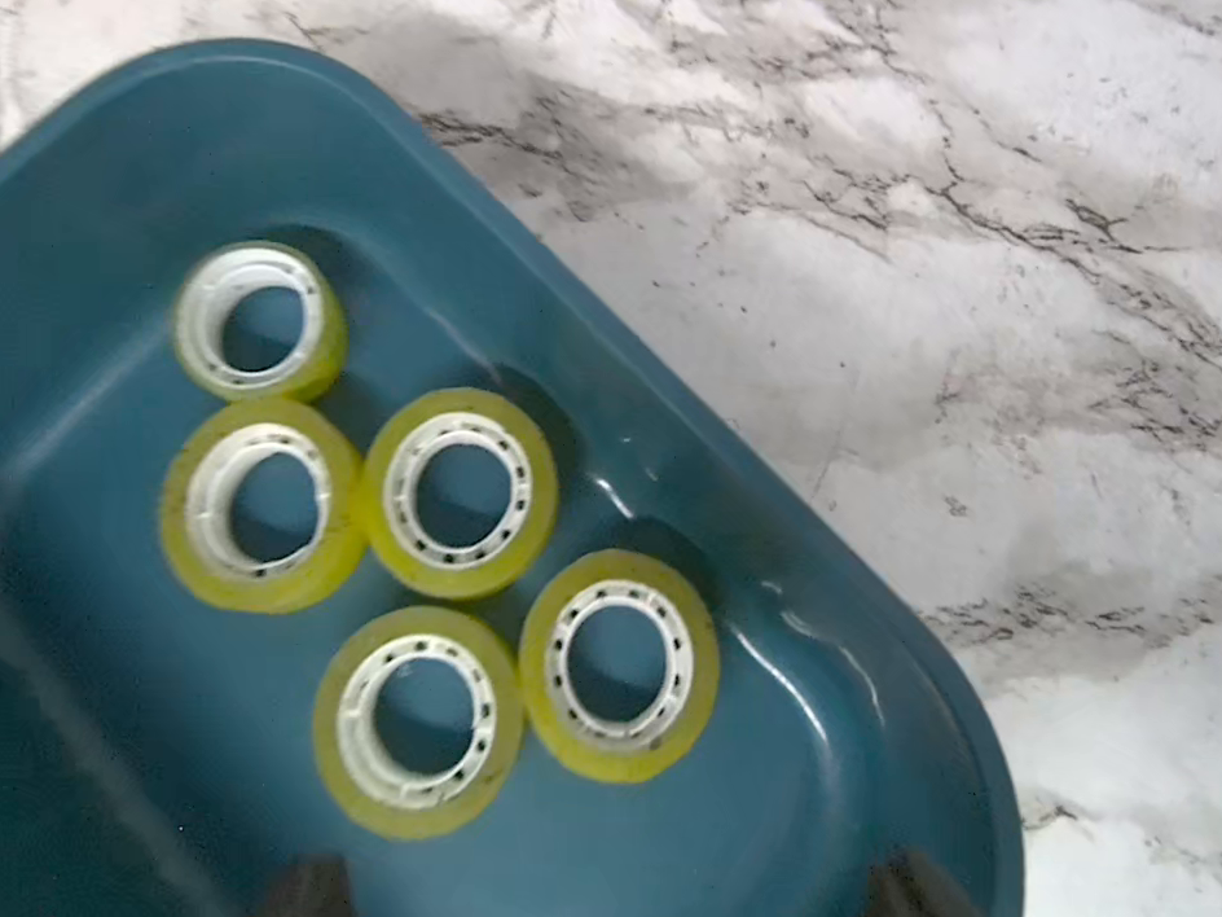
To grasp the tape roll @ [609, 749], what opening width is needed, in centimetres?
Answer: 4.7
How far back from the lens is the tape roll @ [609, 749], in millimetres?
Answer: 202
